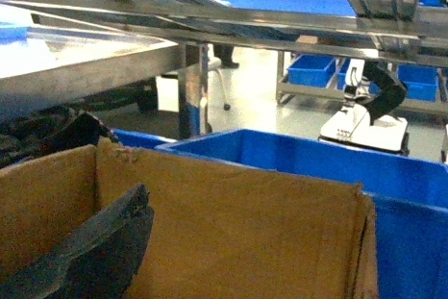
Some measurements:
Centering the claw on the box seen at (256, 251) means moving it 32 millimeters to the left and 265 millimeters down.
To be level with the box seen at (256, 251), the gripper must still advance 202 millimeters.
